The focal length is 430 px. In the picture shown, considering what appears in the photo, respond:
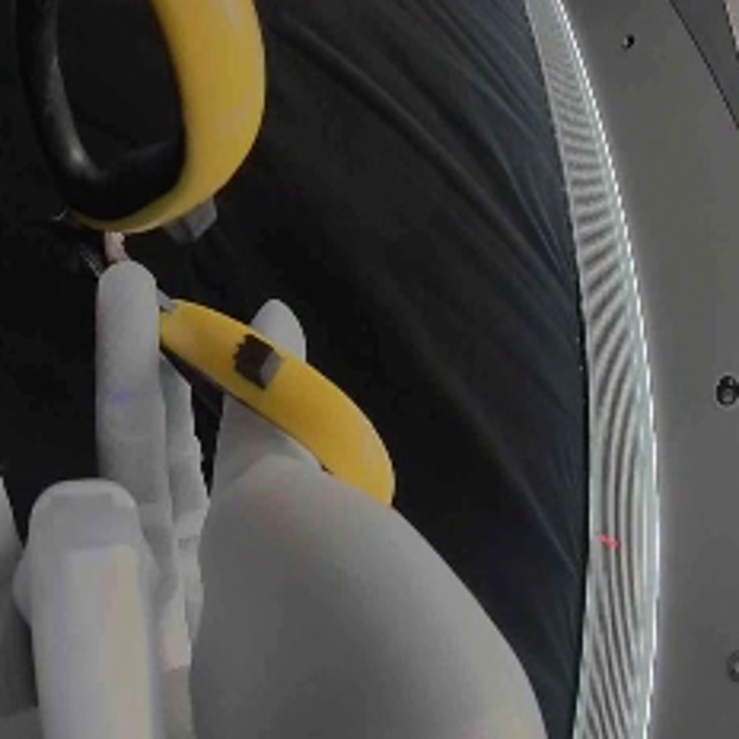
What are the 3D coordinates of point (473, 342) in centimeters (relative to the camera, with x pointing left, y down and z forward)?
(-26.6, -5.9, 110.9)

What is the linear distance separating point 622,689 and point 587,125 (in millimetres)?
1787

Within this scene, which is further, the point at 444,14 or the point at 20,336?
the point at 444,14

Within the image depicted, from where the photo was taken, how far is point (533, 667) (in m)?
1.003

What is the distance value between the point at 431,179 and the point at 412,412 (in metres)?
0.560

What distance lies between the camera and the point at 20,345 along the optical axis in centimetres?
47.2

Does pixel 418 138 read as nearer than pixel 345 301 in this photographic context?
No

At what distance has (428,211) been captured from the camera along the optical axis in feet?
3.682

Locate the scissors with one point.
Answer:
(230, 14)

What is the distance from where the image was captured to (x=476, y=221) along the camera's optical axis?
4.155ft

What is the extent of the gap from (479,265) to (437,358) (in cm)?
33.9

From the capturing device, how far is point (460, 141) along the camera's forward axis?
4.376 feet

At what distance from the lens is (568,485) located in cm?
128.1

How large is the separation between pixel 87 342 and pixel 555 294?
1.463m

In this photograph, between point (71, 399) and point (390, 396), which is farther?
point (390, 396)

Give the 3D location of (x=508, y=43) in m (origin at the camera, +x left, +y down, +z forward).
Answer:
(-0.720, -1.278, 1.911)

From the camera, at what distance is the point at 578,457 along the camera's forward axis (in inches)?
53.51

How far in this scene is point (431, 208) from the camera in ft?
3.722
